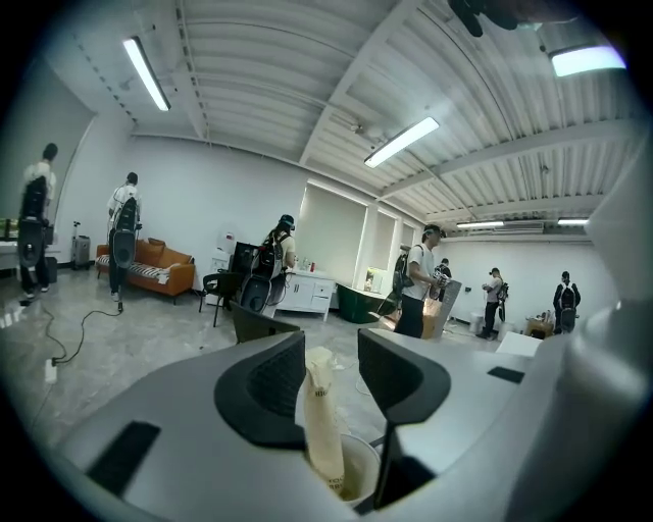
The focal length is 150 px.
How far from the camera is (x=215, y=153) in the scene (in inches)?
82.24

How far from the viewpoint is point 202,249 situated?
2.13m

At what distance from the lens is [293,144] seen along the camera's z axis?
2.27m

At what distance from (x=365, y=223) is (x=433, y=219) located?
1.98 meters

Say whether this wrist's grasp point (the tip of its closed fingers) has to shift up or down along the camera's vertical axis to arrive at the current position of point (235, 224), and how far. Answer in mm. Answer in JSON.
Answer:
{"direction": "up", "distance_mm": 614}

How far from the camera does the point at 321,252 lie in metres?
3.12

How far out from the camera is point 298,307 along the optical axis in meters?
2.39

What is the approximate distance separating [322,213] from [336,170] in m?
0.91

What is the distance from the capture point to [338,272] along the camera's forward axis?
3.30 metres

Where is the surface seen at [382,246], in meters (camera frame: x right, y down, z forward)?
(1.373, -0.297, 3.791)

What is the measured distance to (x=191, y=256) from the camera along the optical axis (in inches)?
79.89

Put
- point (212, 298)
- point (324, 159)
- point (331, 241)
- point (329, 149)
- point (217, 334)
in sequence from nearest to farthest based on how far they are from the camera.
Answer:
point (217, 334)
point (212, 298)
point (329, 149)
point (324, 159)
point (331, 241)

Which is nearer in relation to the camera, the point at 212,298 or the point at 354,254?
the point at 212,298

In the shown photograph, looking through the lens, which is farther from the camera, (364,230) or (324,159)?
(364,230)

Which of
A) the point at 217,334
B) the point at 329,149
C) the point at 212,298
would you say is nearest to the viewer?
the point at 217,334

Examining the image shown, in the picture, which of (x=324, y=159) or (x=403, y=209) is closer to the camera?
(x=324, y=159)

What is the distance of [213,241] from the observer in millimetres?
2211

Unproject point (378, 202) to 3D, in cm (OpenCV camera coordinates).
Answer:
(122.0, -136.3, 355.5)

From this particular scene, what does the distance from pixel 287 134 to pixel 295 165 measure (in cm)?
72.4

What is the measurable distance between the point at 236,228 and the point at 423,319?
3535 mm

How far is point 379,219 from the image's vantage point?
12.205ft

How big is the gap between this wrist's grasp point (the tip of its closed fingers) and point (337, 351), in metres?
1.89

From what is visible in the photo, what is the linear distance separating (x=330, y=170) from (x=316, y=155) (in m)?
0.40

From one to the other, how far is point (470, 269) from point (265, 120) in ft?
19.61

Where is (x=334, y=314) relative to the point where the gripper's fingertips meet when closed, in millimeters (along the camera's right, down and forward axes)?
(112, 1083, 2858)

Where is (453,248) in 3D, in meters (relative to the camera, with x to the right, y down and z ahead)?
(4.050, -0.310, 4.175)

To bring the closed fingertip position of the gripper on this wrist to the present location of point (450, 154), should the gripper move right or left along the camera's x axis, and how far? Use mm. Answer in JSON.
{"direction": "right", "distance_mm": 1759}
